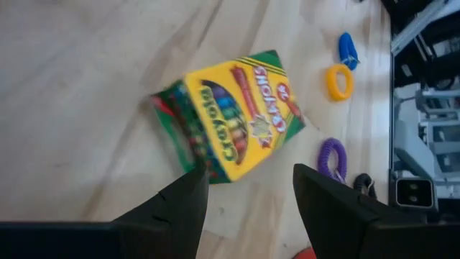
Measure how far the crayon box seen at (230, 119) is from the gripper's fingertips. In millimetres, please.

54 mm from the fingertips.

